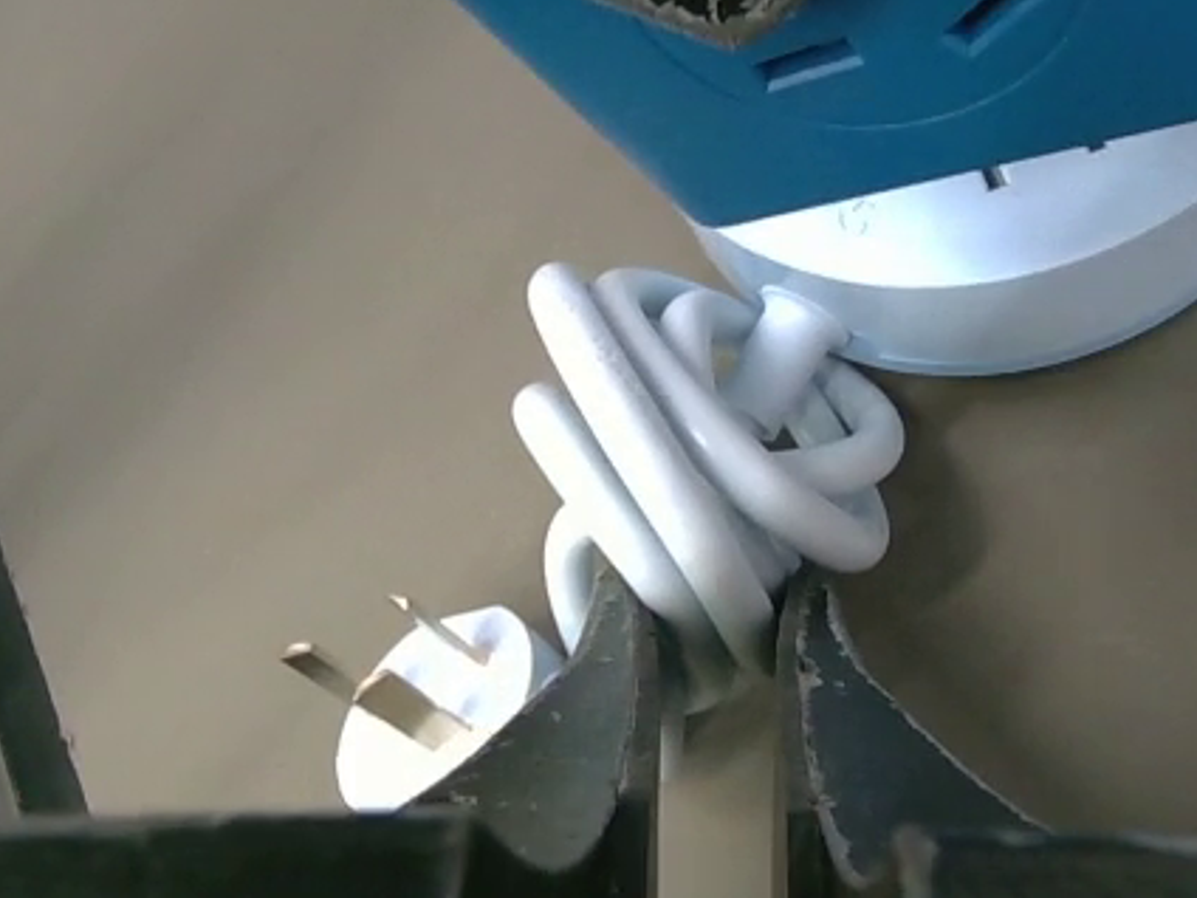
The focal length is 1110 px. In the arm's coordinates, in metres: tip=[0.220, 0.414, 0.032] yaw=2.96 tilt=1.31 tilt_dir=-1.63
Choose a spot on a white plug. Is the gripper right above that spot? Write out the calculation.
White plug: at (458, 679)
Going straight down, the gripper lands at: (734, 600)
Offset right in the image ≈ -0.044 m
Offset up in the image ≈ -0.006 m
Image right, in the arm's axes = (cos(yaw), sin(yaw)) = (cos(2.96), sin(2.96)) = (-0.984, 0.181)
Image up, in the arm's axes = (-sin(yaw), cos(yaw)) = (-0.181, -0.984)
Move = offset right × image right + offset up × image up = -0.044 × (-0.984, 0.181) + (-0.006) × (-0.181, -0.984) = (0.044, -0.002) m
New position = tip + move = (0.220, 0.414) + (0.044, -0.002) = (0.264, 0.412) m
Distance to move = √(0.044² + (-0.002)²) = 0.044 m
Lined up (within 0.02 m)? 0.044 ≥ 0.02, so no
